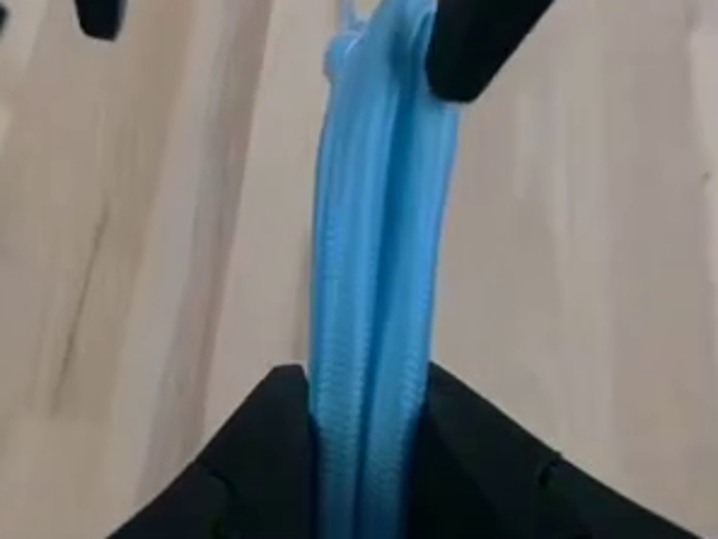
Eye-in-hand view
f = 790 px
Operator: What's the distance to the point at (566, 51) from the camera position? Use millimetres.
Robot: 443 mm
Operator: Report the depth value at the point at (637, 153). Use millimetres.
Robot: 419 mm
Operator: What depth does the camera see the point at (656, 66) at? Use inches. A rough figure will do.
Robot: 17 in
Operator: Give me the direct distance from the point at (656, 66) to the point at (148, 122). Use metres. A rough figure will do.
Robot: 0.28 m
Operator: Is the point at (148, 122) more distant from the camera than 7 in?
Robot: Yes
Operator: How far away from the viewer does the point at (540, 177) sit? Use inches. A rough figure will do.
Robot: 16 in
